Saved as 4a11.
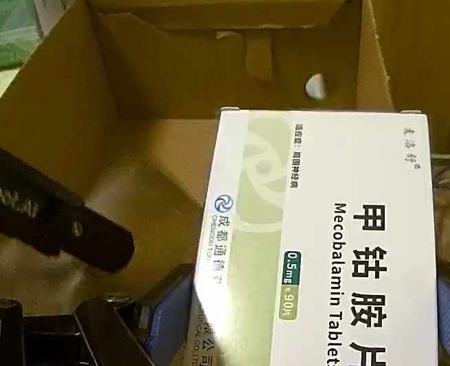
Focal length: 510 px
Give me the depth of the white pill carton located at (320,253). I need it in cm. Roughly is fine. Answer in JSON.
{"answer_cm": 13}
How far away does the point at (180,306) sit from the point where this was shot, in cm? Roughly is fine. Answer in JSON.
{"answer_cm": 12}
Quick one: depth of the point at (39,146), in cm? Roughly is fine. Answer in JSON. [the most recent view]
{"answer_cm": 31}
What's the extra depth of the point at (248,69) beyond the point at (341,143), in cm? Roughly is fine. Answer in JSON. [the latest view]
{"answer_cm": 24}
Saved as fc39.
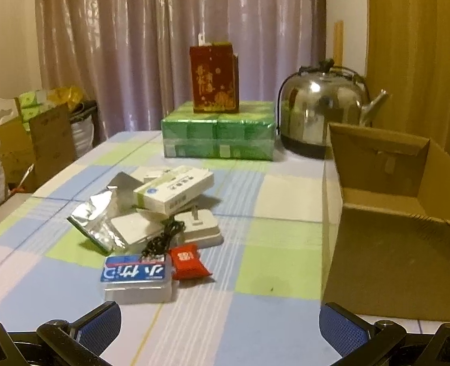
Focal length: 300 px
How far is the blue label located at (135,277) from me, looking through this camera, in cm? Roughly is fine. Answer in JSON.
{"answer_cm": 30}
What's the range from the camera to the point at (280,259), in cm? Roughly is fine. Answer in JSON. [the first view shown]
{"answer_cm": 13}
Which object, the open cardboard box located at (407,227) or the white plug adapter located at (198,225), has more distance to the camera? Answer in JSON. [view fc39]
{"answer": "white plug adapter"}
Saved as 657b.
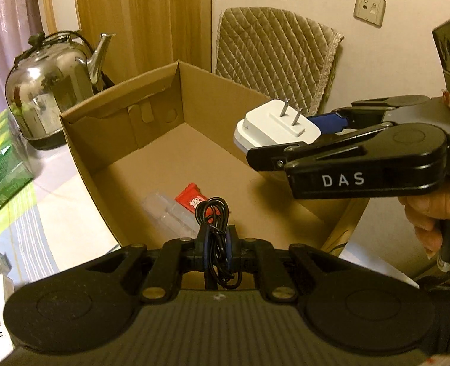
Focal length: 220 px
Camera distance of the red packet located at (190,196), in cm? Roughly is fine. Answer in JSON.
{"answer_cm": 28}
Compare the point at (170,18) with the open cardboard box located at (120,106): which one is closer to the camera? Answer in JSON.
{"answer": "open cardboard box located at (120,106)"}
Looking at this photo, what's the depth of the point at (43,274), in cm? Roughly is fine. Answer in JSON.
{"answer_cm": 21}
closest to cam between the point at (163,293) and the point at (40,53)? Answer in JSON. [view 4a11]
{"answer": "point at (163,293)"}
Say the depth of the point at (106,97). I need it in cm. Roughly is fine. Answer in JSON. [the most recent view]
{"answer_cm": 26}
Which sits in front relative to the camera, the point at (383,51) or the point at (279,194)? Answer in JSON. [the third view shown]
{"answer": "point at (279,194)"}
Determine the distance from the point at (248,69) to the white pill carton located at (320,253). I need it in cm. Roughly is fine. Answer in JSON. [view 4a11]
{"answer_cm": 27}
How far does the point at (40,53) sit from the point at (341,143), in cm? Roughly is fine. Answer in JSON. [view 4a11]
{"answer_cm": 23}
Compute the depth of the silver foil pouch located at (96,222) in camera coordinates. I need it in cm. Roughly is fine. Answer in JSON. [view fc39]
{"answer_cm": 40}
